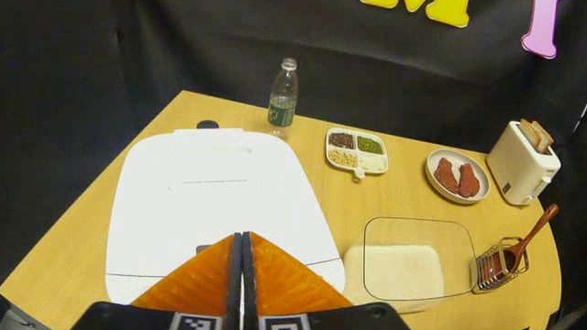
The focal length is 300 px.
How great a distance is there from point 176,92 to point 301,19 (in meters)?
0.458

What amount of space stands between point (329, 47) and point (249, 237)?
705mm

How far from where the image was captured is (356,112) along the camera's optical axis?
85.6cm

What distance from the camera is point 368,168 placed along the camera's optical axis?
2.029 feet

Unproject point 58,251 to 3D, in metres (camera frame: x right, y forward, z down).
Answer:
(-0.366, 0.346, 0.189)

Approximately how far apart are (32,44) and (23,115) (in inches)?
8.19

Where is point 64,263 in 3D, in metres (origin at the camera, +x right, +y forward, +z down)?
(-0.343, 0.335, 0.205)

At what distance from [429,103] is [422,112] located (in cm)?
4.1

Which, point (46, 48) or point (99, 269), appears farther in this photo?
point (46, 48)

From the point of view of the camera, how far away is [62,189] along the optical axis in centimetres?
70.4

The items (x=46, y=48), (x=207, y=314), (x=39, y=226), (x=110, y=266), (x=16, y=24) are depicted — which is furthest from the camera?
(x=39, y=226)

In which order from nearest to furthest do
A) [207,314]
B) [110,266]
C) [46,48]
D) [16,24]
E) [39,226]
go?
1. [207,314]
2. [110,266]
3. [16,24]
4. [46,48]
5. [39,226]

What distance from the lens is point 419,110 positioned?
2.773 feet

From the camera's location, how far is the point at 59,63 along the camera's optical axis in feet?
1.726

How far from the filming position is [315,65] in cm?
75.6

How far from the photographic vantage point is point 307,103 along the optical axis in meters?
0.835

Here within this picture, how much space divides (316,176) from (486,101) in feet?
2.184

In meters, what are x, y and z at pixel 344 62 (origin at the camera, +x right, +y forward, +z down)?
(0.146, 0.748, -0.310)

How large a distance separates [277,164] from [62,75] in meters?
0.667

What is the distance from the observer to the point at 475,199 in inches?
21.76

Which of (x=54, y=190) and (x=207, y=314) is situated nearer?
(x=207, y=314)

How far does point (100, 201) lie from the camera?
446 mm

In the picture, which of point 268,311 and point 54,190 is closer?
point 268,311
